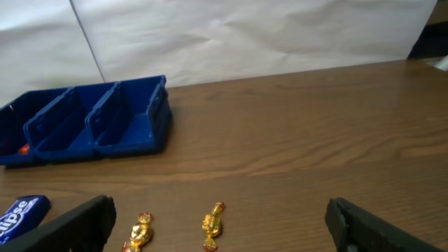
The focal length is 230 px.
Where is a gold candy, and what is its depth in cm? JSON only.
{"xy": [212, 226], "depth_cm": 25.6}
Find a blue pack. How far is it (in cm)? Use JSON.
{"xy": [24, 215], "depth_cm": 27.7}
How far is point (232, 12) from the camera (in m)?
0.497
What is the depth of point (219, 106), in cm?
49.9
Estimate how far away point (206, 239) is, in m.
0.254
